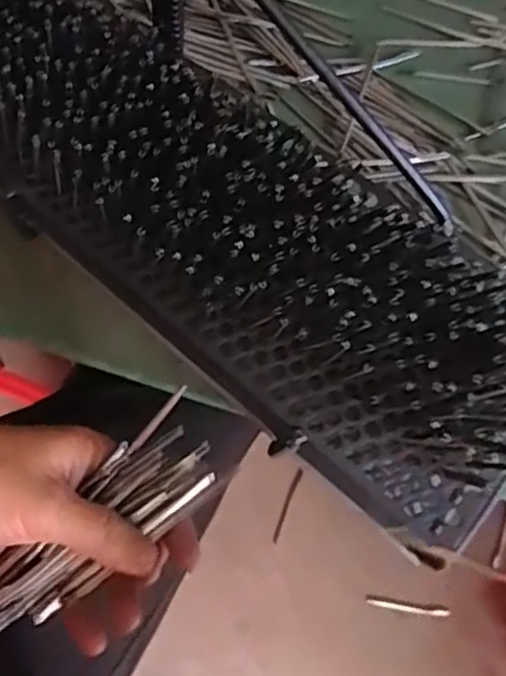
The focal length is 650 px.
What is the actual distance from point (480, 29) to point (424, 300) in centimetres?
30.6

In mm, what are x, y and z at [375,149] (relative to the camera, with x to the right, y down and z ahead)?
(91, -143, 486)

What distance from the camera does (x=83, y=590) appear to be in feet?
1.099

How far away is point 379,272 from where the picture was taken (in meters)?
0.343

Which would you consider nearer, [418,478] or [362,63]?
[418,478]

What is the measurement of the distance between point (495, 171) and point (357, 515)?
639mm

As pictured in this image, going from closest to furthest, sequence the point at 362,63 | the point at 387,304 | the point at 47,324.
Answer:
the point at 387,304 → the point at 47,324 → the point at 362,63

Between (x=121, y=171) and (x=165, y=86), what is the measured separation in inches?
2.42

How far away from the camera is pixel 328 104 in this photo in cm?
49.2

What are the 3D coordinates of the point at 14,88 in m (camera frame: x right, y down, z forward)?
(-0.136, -0.142, 0.338)

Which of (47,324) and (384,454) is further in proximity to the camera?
(47,324)

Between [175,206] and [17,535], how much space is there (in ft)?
0.556

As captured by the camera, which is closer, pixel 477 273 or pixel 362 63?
pixel 477 273

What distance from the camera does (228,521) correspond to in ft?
3.293

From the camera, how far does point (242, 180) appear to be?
0.343 metres

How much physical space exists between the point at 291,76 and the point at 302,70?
0.010 m

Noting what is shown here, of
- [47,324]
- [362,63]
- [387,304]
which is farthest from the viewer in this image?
[362,63]

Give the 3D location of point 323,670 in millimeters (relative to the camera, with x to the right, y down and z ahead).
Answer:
(80, 418, 1018)

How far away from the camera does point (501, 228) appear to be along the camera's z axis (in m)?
0.486

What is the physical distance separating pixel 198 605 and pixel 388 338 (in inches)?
30.62

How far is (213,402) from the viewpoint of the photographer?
1.475ft

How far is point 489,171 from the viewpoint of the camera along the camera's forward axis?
493 mm

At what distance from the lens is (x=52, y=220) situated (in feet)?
1.226
